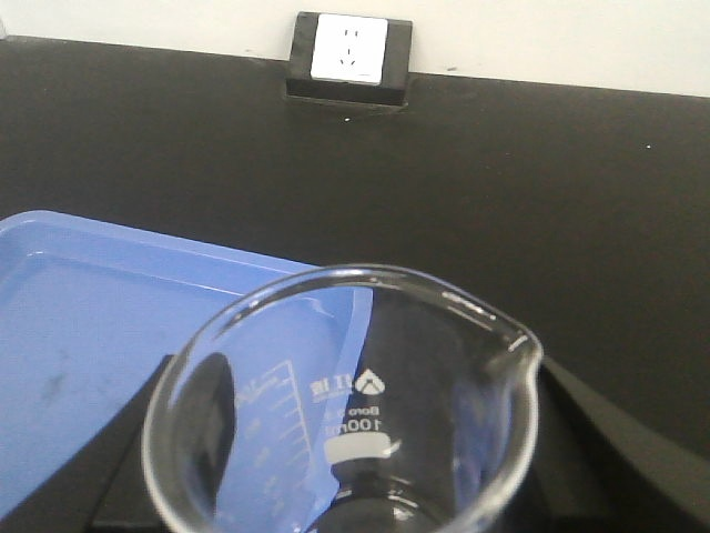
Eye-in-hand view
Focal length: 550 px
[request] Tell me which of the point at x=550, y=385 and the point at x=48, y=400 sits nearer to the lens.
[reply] point at x=550, y=385
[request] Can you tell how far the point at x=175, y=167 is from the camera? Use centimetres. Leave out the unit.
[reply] 58.3
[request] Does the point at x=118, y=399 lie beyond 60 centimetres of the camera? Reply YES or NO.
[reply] NO
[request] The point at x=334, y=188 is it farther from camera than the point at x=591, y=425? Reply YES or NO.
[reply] YES
